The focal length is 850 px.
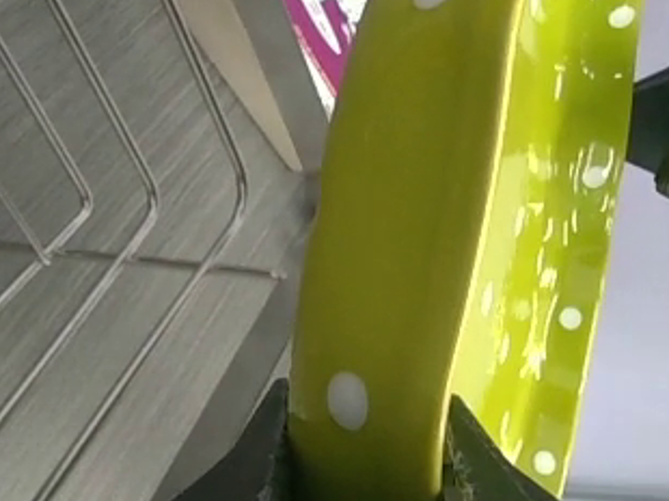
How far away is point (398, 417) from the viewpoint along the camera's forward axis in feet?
0.34

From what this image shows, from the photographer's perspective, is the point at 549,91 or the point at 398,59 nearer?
the point at 398,59

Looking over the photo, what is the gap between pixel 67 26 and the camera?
12.16 inches

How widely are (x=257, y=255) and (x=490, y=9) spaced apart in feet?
1.05

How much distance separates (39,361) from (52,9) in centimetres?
11.4

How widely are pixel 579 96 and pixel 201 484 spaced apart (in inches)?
6.73

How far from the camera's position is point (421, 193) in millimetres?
104

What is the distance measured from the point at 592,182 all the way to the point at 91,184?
7.12 inches

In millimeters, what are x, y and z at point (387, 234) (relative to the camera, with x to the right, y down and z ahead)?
(7, -2, 106)

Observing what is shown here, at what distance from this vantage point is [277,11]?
0.23 meters

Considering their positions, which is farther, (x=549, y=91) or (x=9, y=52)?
(x=9, y=52)

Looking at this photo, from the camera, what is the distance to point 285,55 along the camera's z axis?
24.1 centimetres

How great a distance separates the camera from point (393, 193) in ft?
0.35

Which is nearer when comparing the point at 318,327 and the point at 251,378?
the point at 318,327

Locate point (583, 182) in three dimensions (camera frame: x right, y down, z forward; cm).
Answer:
(7.3, -2.0, 24.3)

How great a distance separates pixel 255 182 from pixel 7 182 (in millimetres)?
149

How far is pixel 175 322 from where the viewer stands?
0.36m

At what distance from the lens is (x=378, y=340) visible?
0.10m

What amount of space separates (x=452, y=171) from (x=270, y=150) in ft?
1.10

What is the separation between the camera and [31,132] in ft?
0.97

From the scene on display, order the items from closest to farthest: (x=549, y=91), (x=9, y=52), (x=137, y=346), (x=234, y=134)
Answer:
1. (x=549, y=91)
2. (x=9, y=52)
3. (x=137, y=346)
4. (x=234, y=134)

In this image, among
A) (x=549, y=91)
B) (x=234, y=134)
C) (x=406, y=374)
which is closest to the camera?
(x=406, y=374)

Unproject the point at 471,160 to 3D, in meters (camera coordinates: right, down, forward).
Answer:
(0.017, -0.011, 0.101)
